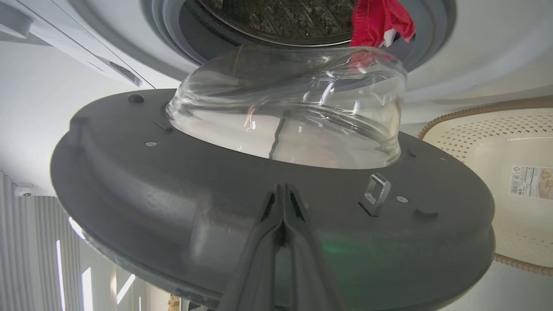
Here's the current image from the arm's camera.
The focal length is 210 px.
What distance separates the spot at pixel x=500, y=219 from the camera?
383 mm
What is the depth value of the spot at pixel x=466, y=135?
383 mm
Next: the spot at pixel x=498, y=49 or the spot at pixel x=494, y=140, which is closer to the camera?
The spot at pixel x=498, y=49
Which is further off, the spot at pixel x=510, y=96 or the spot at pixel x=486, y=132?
The spot at pixel x=486, y=132
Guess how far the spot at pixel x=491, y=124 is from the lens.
350 mm
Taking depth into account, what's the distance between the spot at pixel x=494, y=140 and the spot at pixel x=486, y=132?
24 mm
